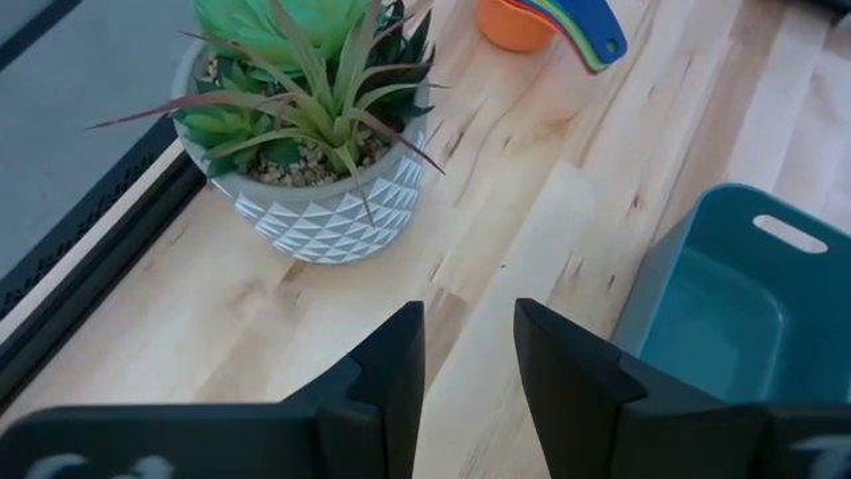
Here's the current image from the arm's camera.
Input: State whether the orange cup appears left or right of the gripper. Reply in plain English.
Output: The orange cup is positioned to the gripper's right.
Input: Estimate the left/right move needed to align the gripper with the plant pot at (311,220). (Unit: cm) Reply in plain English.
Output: The TCP must translate sideways to align with the plant pot at (311,220), by 7 cm to the left.
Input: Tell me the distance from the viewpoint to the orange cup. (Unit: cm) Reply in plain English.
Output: From where the picture was taken, the orange cup is about 39 cm away.
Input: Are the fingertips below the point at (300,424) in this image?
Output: No.
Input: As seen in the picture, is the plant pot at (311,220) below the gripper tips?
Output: No.
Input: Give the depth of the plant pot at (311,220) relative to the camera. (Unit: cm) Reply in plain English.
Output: The camera sees the plant pot at (311,220) at a depth of 23 cm.
